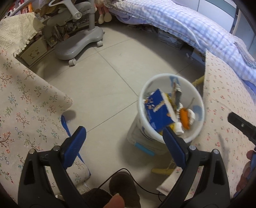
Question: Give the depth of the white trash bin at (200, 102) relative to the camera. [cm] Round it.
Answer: 21 centimetres.

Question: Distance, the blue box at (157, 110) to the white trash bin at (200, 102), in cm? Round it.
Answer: 13 centimetres.

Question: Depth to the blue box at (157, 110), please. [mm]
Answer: 211 millimetres.

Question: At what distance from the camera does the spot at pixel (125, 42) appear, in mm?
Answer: 844 millimetres.

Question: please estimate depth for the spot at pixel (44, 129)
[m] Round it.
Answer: 0.25 metres.

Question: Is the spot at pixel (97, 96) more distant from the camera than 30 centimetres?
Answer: Yes.

